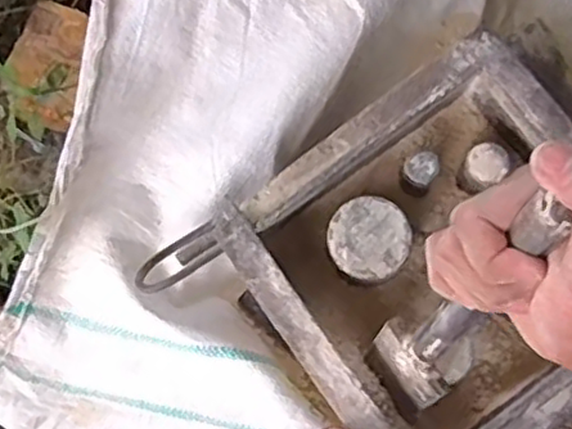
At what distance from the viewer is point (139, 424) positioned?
60.4cm

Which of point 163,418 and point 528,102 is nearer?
point 528,102

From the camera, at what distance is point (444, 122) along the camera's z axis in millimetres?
578

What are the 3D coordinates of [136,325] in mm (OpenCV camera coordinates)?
(-119, 88, 595)

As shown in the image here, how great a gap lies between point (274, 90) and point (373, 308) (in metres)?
0.188

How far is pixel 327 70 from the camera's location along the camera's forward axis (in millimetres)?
586

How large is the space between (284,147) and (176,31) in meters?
0.124

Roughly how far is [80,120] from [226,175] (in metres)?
0.121

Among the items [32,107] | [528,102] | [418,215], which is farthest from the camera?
[32,107]

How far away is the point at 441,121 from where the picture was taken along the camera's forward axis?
1.899 feet

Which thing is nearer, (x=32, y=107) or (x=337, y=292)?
(x=337, y=292)

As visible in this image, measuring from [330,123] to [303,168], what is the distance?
0.122 meters

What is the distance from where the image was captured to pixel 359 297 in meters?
0.555

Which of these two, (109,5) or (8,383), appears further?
(8,383)

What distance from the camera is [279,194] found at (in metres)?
0.520

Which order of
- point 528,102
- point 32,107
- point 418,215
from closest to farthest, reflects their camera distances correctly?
point 528,102 → point 418,215 → point 32,107

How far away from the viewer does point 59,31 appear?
26.21 inches

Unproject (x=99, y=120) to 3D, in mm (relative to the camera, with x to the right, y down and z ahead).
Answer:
(-148, -75, 590)

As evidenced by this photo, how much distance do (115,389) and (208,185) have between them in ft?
0.607

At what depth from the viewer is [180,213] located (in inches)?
23.90

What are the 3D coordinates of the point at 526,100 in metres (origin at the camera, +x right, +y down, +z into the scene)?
(0.169, -0.080, 0.513)

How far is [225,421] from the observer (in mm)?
590

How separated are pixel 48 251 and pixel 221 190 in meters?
0.155
